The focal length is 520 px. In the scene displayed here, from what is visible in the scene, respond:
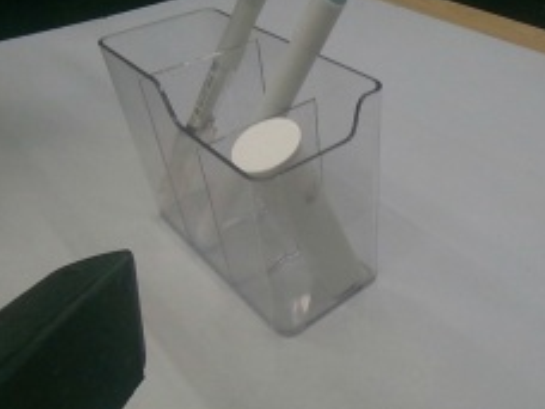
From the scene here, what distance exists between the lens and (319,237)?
0.211m

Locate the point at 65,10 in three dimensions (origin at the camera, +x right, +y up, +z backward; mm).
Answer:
(-261, 247, -714)

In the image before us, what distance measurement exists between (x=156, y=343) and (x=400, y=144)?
20.3 centimetres

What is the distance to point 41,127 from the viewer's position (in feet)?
1.332

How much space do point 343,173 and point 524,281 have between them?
0.383ft

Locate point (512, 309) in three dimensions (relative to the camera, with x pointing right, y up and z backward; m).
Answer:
(0.112, -0.049, -0.228)

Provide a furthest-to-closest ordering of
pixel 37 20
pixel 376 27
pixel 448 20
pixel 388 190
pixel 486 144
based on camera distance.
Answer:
pixel 37 20, pixel 448 20, pixel 376 27, pixel 486 144, pixel 388 190

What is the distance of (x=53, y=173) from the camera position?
35.6 cm

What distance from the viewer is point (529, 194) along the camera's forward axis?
291mm

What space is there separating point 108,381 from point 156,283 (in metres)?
0.192

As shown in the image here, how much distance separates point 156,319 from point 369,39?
355 mm

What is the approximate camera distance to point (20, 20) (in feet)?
2.227

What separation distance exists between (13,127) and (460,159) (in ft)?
1.056

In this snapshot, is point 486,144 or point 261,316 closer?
point 261,316

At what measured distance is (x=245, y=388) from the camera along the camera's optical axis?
21.3cm

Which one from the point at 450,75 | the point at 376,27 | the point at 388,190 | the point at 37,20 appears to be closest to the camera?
the point at 388,190

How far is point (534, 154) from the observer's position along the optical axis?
12.65 inches

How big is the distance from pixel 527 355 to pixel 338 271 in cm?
8.9

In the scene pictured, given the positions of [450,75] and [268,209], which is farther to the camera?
[450,75]

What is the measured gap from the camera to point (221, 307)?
0.818 feet

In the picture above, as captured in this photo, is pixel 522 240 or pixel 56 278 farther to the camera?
pixel 522 240

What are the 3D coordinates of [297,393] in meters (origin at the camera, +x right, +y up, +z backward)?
(0.011, -0.077, -0.208)

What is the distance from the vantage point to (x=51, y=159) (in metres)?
0.371
